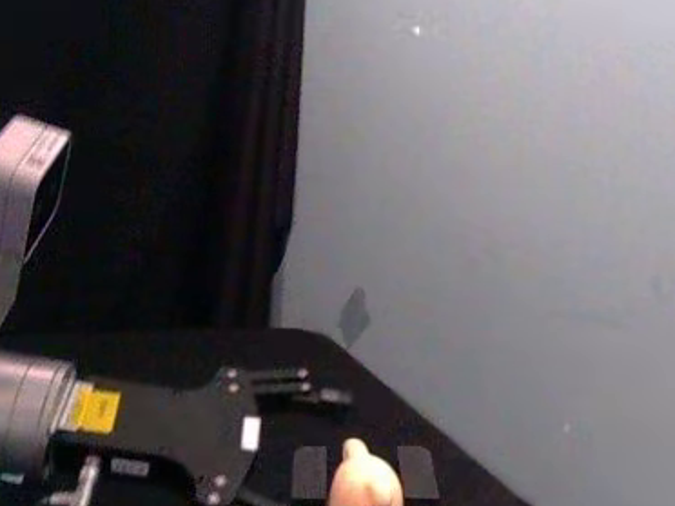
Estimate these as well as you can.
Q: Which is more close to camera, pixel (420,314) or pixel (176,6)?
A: pixel (420,314)
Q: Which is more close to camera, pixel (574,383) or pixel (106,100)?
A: pixel (574,383)
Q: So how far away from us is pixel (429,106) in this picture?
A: ~0.717 meters
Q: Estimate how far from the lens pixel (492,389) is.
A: ~0.633 meters
